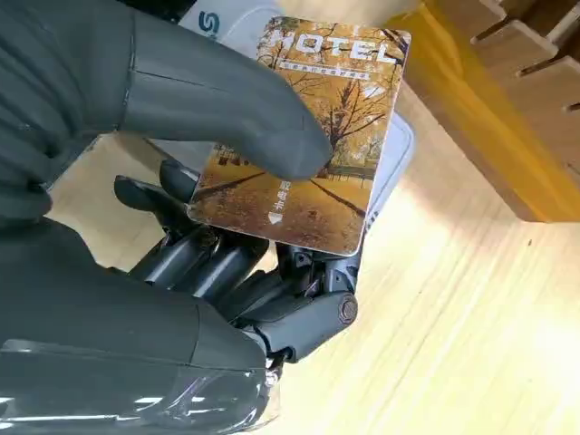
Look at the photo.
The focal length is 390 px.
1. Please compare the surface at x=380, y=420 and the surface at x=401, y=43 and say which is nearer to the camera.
the surface at x=401, y=43
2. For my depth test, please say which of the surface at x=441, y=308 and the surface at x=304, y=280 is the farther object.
the surface at x=441, y=308
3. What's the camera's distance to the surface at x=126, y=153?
approximately 214 mm
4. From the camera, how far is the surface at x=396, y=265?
approximately 244 mm
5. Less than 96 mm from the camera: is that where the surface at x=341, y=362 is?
no
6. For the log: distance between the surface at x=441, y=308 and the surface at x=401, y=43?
approximately 183 mm
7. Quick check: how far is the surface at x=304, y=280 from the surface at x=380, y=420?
approximately 154 mm
